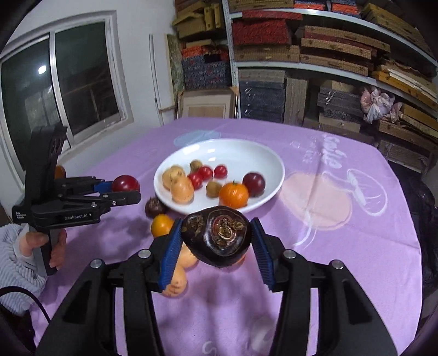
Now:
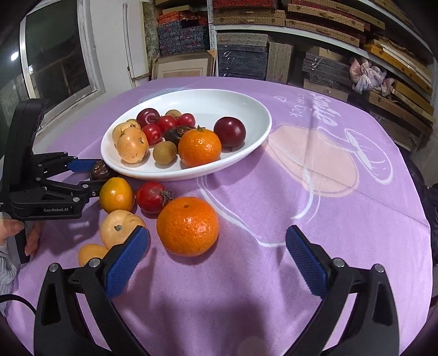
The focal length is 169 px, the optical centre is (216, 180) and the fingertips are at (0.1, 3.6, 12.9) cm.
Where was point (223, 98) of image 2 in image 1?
[249, 151]
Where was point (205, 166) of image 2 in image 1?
[237, 209]
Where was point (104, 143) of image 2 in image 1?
[157, 184]
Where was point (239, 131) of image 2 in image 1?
[261, 183]
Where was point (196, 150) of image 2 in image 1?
[231, 198]
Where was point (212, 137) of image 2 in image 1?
[243, 189]
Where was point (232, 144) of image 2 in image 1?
[255, 192]
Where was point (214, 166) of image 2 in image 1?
[244, 210]
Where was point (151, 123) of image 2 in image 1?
[194, 171]
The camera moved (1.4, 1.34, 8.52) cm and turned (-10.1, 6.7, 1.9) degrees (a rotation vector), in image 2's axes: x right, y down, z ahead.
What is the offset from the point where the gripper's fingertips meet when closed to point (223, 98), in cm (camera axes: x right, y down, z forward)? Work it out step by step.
Same point in image 1: (249, 151)
Lens distortion: too large to triangulate
Depth ≈ 30.0 cm
Right of the camera ≈ 1.4 cm
Down from the camera ≈ -15.8 cm
Offset = (right, down, depth) - fingertips = (1.4, -15.8, 30.0) - (0.1, 3.6, 12.9) = (1.3, -19.4, 17.1) cm
Between the fingers? no
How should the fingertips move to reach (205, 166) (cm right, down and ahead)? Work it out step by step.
Same point in image 1: (237, 209)
Lens distortion: too large to triangulate
Depth ≈ 14.9 cm
Right of the camera = (x - centre x) · depth / focal length = (205 - 216) · 14.9 / 169 = -1.0 cm
Down from the camera = (y - centre y) · depth / focal length = (166 - 180) · 14.9 / 169 = -1.2 cm
Offset = (right, down, depth) - fingertips = (-1.0, -1.2, 14.9) - (0.1, 3.6, 12.9) = (-1.1, -4.8, 2.0) cm
Between the fingers? no
